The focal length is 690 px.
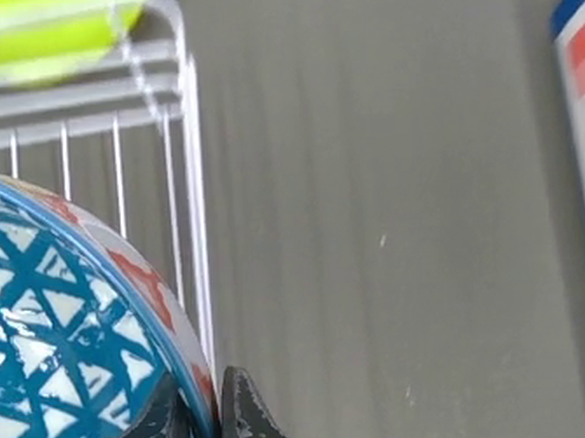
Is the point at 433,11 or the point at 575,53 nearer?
the point at 575,53

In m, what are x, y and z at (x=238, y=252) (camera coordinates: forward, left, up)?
(0.389, 0.031, -0.019)

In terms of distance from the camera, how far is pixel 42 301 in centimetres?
15.8

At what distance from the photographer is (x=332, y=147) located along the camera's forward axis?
15.63 inches

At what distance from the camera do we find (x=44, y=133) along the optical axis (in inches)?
16.02

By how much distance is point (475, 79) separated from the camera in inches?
15.75

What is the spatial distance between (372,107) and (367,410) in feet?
0.556

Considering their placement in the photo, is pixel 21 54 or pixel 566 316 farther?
pixel 21 54

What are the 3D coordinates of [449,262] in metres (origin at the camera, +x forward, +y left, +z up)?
(0.382, -0.085, -0.025)

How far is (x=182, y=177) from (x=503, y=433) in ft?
0.744

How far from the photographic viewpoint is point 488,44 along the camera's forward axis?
403 millimetres

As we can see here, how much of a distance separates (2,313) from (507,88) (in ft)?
1.045

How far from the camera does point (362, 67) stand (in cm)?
40.5

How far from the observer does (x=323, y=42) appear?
408mm

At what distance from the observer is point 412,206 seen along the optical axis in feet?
1.276

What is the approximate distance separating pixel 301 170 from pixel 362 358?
0.364 feet

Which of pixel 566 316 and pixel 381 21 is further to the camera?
pixel 381 21

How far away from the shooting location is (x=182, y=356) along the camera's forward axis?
119 millimetres

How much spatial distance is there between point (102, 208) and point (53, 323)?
0.247 m

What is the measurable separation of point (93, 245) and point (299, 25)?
1.034 ft

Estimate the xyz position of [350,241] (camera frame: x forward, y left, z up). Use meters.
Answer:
(0.387, -0.031, -0.013)
